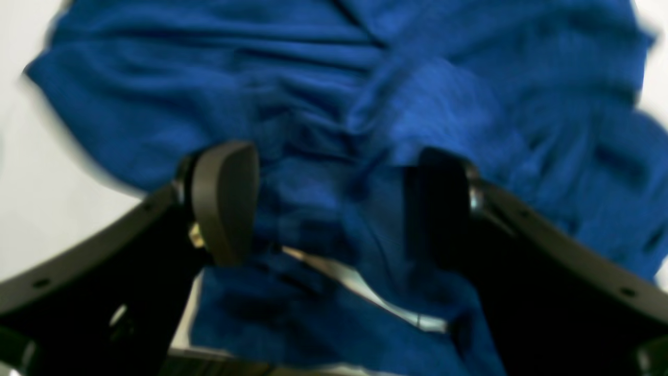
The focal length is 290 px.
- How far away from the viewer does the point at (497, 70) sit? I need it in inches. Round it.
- 5 inches.
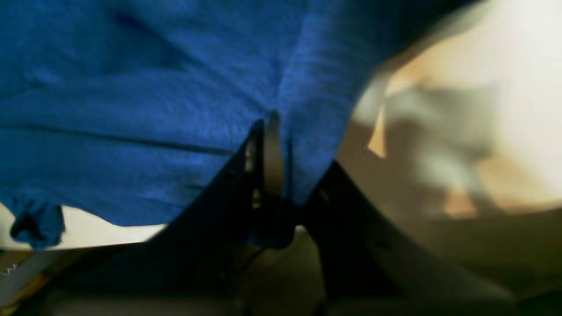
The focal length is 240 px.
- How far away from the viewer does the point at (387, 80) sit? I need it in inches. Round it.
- 4 inches.
